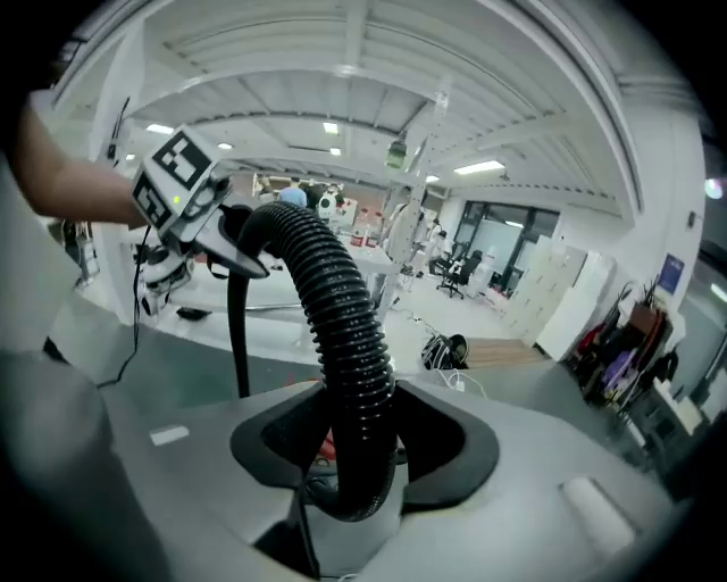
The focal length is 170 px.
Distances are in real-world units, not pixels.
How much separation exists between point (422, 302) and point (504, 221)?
3.602 m

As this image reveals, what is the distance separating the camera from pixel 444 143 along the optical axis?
97.07 inches

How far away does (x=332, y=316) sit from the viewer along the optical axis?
84mm

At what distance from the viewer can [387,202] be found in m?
1.160

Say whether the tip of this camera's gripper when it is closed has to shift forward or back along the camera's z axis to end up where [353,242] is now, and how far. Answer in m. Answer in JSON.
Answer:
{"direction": "forward", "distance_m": 0.781}

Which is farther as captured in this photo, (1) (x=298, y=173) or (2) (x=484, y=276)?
(2) (x=484, y=276)

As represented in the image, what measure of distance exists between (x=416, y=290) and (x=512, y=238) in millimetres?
2955

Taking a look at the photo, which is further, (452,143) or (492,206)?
(492,206)

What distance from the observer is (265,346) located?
1.223m

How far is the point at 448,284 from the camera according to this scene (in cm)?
392.2

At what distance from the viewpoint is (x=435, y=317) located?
2.615 metres

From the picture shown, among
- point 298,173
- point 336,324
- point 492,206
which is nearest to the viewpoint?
point 336,324

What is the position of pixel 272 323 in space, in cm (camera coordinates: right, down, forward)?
(-84.7, 28.1, 146.5)

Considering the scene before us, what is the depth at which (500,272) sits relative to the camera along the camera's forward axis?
3709 millimetres

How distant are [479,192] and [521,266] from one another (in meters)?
2.549

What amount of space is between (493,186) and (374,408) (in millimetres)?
5839

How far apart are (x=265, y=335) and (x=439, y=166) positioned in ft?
15.977

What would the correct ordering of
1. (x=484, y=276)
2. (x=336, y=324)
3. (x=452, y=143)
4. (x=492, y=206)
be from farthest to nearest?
1. (x=492, y=206)
2. (x=484, y=276)
3. (x=452, y=143)
4. (x=336, y=324)

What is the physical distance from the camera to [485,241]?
14.044ft

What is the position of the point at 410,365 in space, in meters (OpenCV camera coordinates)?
(0.476, 0.738, 1.644)

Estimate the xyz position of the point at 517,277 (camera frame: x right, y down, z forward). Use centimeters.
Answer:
(380.8, -37.5, 342.2)

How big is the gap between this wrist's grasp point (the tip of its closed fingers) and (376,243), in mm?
935

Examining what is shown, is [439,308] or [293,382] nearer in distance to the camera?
[293,382]

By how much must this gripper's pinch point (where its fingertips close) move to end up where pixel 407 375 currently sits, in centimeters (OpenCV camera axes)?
(32.0, 54.5, 104.7)

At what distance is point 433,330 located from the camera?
7.498 ft

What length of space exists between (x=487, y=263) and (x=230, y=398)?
478.6 cm

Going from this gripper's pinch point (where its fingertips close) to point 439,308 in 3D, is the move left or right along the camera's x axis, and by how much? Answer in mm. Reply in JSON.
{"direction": "right", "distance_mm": 1356}
